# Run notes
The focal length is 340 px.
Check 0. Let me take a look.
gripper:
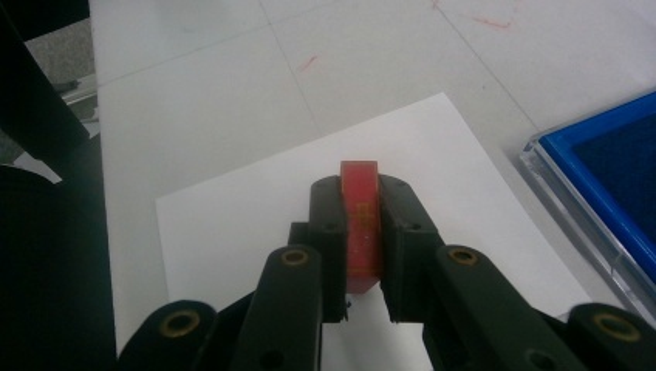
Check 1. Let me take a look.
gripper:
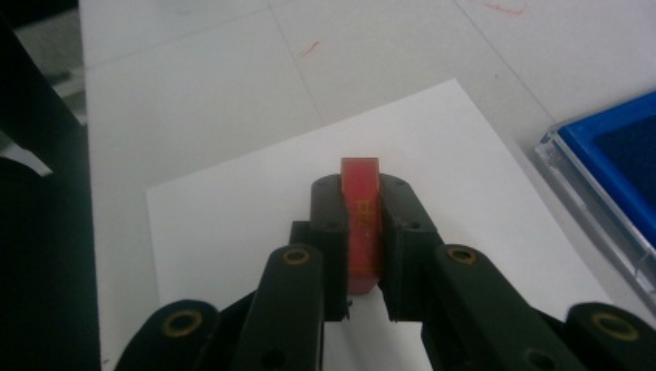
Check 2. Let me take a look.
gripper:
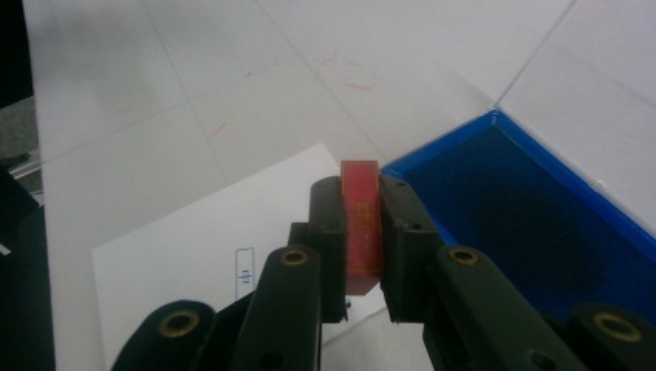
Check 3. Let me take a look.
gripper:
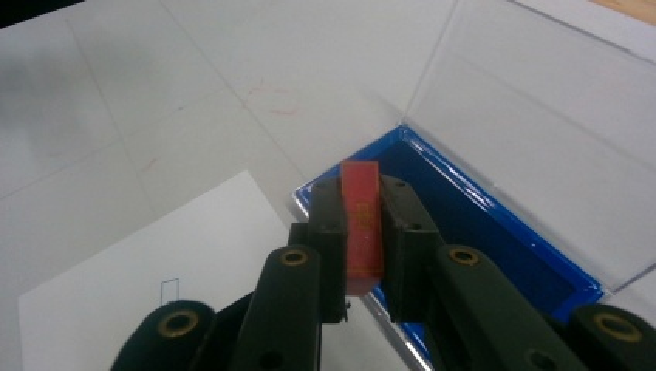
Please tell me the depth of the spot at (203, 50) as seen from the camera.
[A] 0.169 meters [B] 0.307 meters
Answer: B
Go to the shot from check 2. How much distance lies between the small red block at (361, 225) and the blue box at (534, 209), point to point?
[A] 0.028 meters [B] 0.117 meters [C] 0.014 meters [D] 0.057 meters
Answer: B
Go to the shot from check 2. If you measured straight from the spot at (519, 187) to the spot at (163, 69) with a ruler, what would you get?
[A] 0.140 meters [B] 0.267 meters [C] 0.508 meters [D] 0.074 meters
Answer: B
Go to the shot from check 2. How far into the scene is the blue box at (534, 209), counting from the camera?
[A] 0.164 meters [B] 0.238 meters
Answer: A
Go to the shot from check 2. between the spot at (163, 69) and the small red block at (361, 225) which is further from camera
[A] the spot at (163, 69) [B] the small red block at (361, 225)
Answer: A
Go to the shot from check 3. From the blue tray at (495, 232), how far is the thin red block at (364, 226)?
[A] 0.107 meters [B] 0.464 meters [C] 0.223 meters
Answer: A
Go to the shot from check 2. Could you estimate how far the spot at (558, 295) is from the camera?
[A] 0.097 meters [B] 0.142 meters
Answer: B
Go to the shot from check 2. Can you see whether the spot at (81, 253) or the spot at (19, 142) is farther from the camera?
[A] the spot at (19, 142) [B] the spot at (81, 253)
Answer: A
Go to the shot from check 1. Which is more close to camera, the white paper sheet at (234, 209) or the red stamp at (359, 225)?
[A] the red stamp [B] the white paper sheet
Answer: A
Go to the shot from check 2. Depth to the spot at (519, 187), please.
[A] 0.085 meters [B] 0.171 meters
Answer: B
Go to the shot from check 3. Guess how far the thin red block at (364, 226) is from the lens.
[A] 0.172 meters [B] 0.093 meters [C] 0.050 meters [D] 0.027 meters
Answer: B
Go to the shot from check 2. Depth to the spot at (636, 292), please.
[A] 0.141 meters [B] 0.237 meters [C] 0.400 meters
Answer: A
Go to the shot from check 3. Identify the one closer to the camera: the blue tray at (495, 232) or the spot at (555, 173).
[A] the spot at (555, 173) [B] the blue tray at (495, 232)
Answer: B
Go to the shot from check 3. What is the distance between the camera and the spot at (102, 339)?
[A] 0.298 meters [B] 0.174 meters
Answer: B
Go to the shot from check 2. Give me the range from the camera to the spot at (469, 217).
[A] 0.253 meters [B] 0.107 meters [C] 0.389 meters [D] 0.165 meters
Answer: D
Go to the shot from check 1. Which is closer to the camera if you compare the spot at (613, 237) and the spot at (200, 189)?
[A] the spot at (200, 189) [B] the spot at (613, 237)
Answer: B
